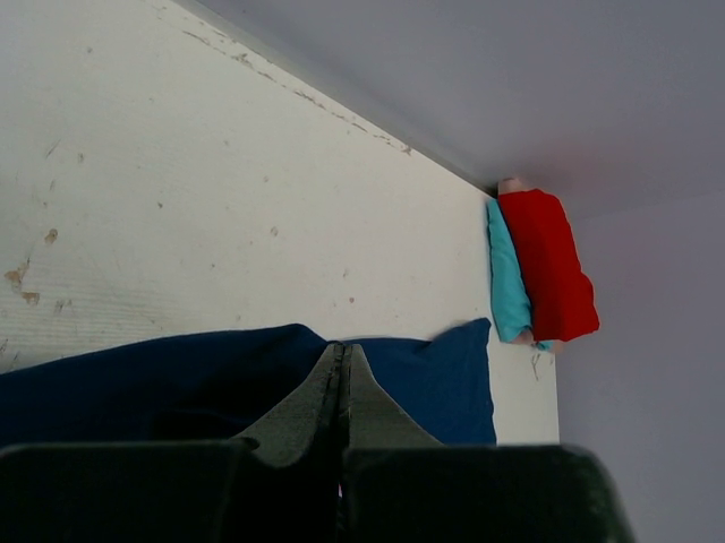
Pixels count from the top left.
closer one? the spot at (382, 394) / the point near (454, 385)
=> the spot at (382, 394)
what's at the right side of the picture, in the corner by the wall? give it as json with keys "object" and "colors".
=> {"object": "bundle of soft, cloth-like items", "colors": ["red", "turquoise"]}
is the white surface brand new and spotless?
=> no, the white surface is worn, with chips and marks on it.
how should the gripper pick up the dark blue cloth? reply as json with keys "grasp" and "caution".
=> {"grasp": "pinch a raised fold of the fabric between the jaws and lift slowly", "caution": "avoid scraping the jaws against the surface underneath"}
